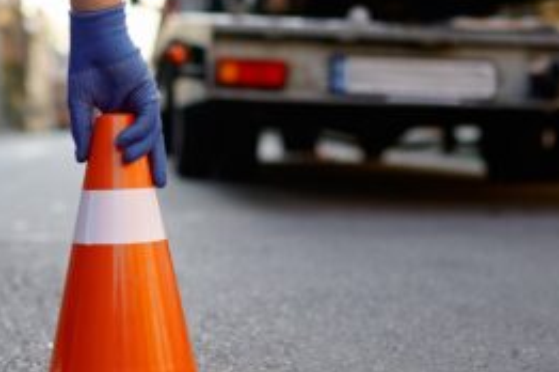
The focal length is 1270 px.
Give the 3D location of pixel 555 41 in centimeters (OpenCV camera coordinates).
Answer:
(117, -61, 544)

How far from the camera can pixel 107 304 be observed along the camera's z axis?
208 centimetres

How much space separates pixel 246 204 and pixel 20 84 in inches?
2576

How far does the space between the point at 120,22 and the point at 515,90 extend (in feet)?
12.3

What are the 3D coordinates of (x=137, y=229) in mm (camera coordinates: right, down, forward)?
(-236, 73, 2100)

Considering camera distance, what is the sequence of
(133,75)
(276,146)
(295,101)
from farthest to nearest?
(276,146) > (295,101) > (133,75)

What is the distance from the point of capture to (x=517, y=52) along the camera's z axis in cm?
543

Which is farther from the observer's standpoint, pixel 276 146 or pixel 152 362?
pixel 276 146

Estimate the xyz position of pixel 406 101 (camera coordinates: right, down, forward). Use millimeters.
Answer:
(523, -349, 5281)

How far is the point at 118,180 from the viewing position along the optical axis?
82.8 inches

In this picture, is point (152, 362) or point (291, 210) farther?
point (291, 210)

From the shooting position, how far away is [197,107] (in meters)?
6.93

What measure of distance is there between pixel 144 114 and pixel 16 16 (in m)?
74.8

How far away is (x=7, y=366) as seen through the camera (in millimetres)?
2427

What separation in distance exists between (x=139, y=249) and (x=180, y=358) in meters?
0.19

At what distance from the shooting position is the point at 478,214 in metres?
5.63

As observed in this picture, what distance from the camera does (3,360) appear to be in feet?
8.16

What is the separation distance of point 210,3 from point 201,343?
6.43m

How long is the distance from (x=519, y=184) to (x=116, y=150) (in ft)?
19.6

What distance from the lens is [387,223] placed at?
5199mm

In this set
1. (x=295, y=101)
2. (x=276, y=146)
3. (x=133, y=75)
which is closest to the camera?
(x=133, y=75)

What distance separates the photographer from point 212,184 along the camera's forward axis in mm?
7098

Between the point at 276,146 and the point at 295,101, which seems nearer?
the point at 295,101
